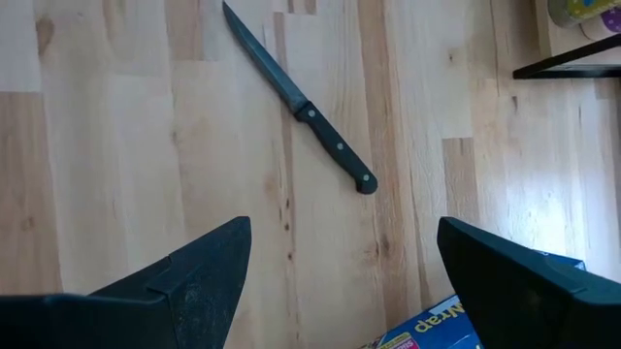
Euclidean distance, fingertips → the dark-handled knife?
0.188 m

